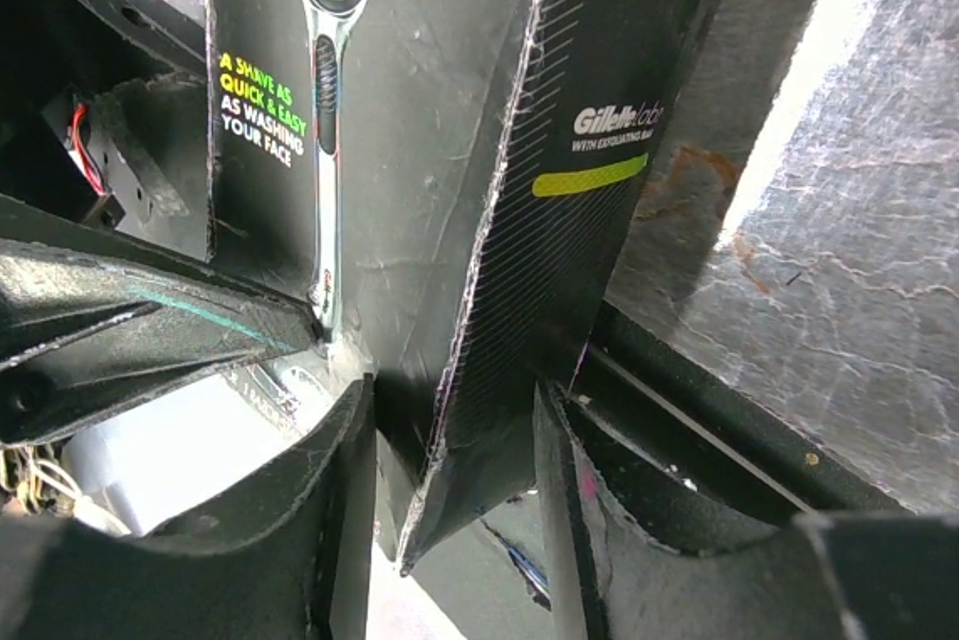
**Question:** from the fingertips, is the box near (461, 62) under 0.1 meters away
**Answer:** Yes

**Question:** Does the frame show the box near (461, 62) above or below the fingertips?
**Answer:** Above

